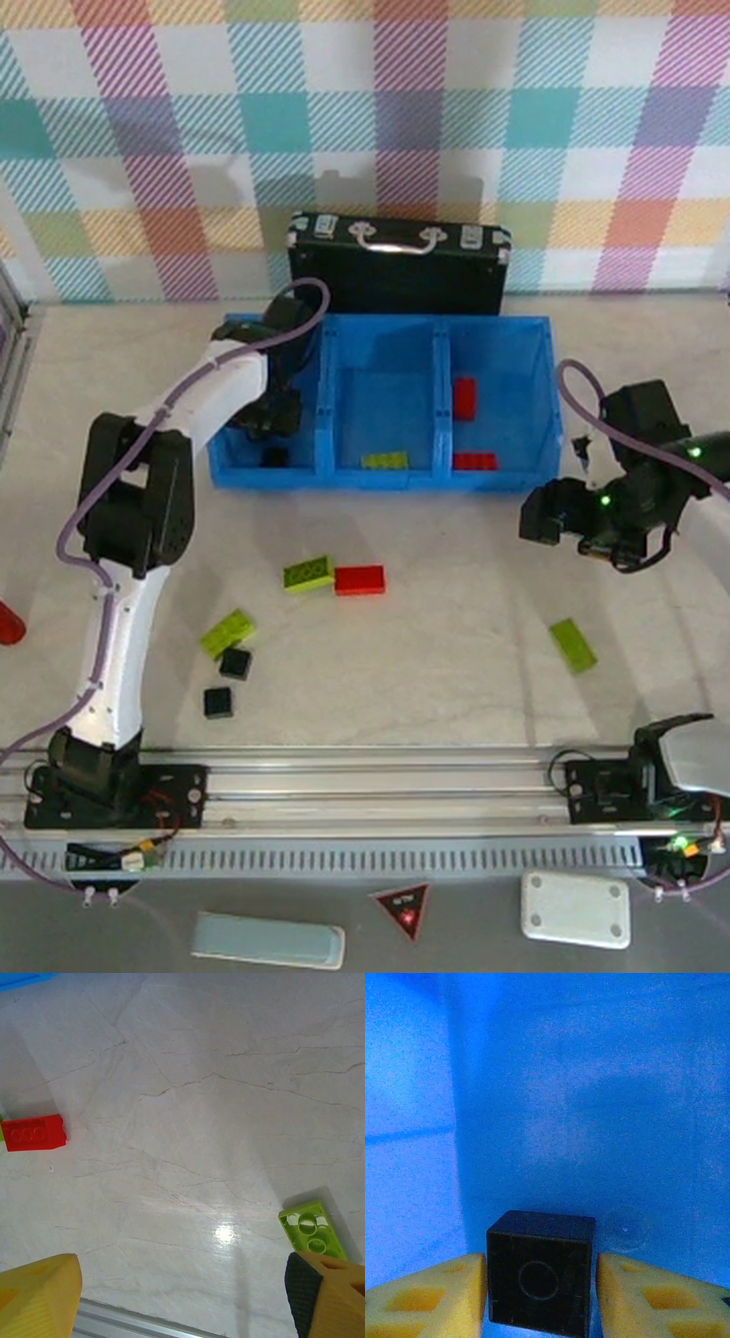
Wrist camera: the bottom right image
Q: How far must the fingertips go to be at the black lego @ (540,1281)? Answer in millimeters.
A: 7
